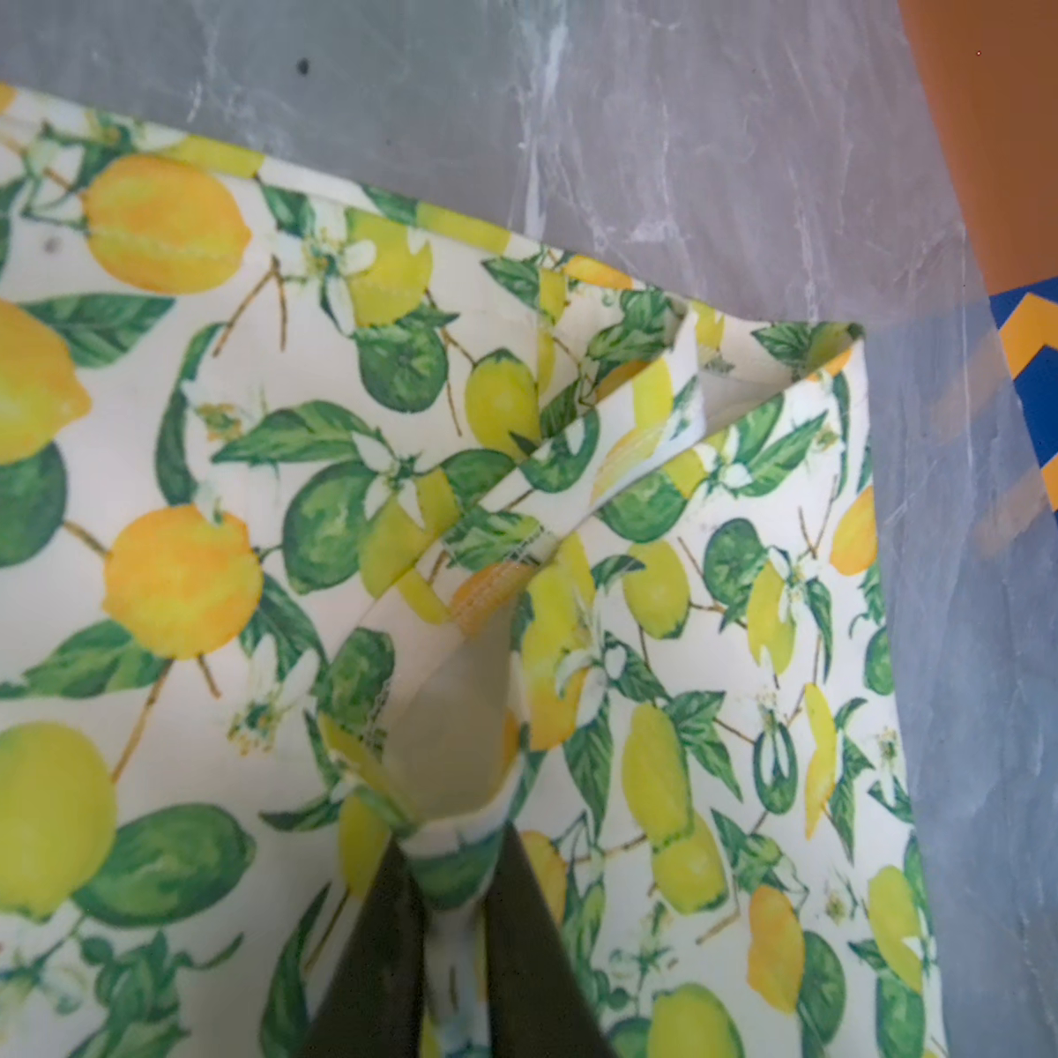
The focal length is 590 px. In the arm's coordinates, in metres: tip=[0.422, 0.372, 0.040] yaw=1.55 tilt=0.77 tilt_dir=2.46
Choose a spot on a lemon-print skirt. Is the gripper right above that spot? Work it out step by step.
Lemon-print skirt: at (130, 438)
Spot straight below the gripper: (403, 813)
Error right in the image ≈ -0.050 m
Error up in the image ≈ 0.060 m
Image right, in the arm's axes = (cos(yaw), sin(yaw)) = (cos(1.55), sin(1.55)) = (0.021, 1.000)
Image up, in the arm's axes = (-sin(yaw), cos(yaw)) = (-1.000, 0.021)
Move = error right × image right + error up × image up = -0.050 × (0.021, 1.000) + 0.060 × (-1.000, 0.021) = (-0.061, -0.049) m
Target = tip + move = (0.422, 0.372) + (-0.061, -0.049) = (0.361, 0.323) m
Distance to move = √((-0.061)² + (-0.049)²) = 0.078 m
Lined up (within 0.02 m)? 0.078 ≥ 0.02, so no
